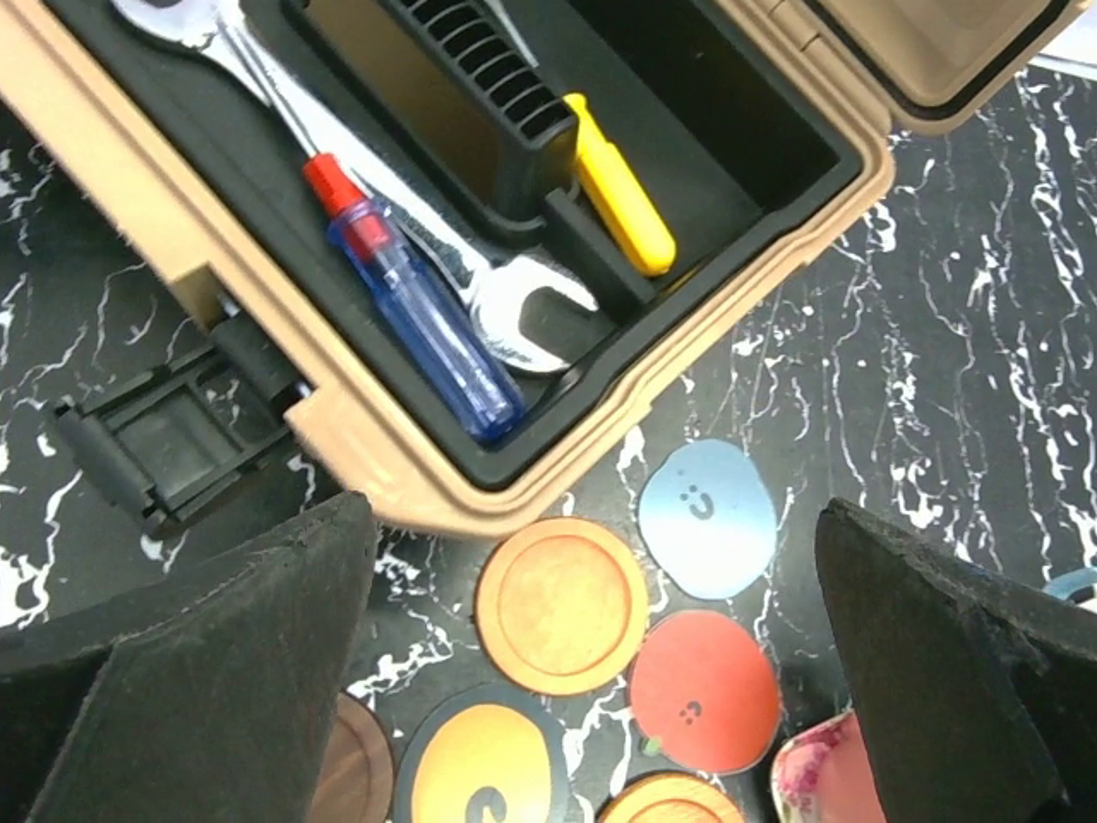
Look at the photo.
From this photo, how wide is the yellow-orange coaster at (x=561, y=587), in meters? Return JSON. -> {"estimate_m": 0.09}
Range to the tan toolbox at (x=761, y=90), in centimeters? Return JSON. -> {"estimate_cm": 30}
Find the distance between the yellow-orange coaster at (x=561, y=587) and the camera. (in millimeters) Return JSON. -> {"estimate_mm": 382}
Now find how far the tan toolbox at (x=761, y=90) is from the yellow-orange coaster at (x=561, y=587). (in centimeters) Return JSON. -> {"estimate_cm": 25}
